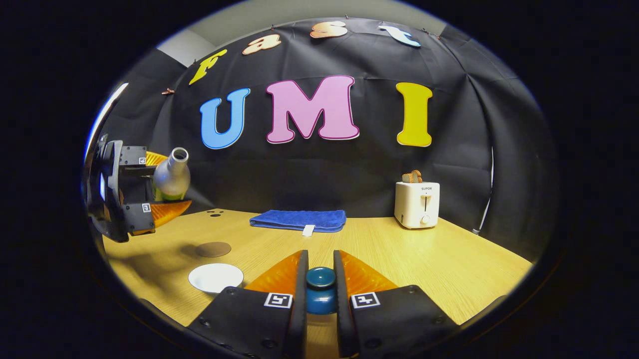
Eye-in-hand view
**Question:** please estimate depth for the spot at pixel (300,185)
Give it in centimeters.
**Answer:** 67.4

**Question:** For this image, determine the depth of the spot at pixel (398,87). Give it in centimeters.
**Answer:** 47.8

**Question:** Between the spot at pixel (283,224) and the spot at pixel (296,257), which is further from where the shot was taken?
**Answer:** spot at pixel (283,224)

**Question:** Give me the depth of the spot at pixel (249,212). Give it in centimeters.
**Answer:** 74.9

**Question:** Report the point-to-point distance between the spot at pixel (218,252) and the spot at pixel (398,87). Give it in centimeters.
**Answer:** 86.6

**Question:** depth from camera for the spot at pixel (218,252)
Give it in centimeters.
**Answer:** 29.4

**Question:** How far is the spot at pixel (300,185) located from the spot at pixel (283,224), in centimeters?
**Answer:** 21.1

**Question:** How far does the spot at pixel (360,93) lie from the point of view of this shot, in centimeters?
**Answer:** 52.6

